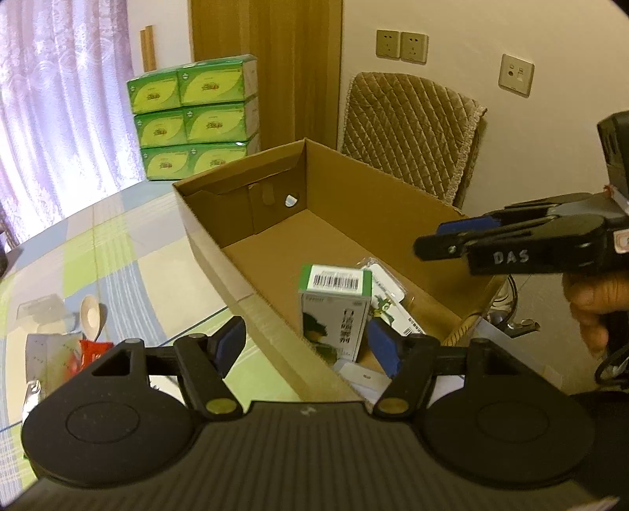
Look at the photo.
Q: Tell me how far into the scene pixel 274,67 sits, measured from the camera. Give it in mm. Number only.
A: 649
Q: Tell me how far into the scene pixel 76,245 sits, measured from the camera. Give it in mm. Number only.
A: 433
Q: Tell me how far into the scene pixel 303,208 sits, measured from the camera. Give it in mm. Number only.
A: 488
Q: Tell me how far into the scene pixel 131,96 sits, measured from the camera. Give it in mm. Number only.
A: 453
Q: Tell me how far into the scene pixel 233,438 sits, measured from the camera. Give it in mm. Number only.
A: 49
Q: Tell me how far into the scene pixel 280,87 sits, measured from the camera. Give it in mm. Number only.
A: 699
